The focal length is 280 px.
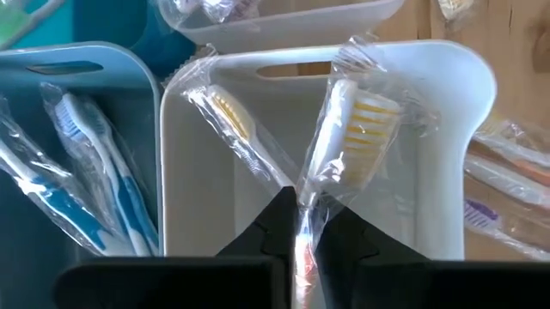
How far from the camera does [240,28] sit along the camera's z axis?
0.130 m

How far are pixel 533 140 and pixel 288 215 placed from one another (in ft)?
0.571

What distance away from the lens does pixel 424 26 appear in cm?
17.8

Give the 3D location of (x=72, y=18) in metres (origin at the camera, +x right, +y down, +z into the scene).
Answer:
(-0.134, -0.091, 0.181)

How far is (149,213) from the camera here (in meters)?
0.202

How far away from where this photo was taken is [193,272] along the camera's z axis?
3.4 centimetres

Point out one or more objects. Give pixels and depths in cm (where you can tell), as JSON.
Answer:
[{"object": "white bin", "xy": [451, 129], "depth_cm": 13.2}, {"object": "wrapped toothbrush", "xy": [351, 129]}]

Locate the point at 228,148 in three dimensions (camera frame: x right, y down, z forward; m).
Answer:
(-0.033, -0.006, 0.192)

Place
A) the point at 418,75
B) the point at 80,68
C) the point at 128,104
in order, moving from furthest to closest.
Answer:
the point at 128,104 > the point at 80,68 > the point at 418,75

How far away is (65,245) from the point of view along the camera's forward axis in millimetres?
215

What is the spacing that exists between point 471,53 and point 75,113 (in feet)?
0.740

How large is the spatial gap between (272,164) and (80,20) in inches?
6.66

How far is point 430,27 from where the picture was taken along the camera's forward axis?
17.8cm

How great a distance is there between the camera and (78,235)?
6.92 inches

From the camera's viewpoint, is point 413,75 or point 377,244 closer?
point 377,244

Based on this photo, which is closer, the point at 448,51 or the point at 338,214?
the point at 338,214

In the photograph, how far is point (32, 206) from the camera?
19.7 centimetres

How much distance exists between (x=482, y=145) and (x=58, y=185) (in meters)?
0.264
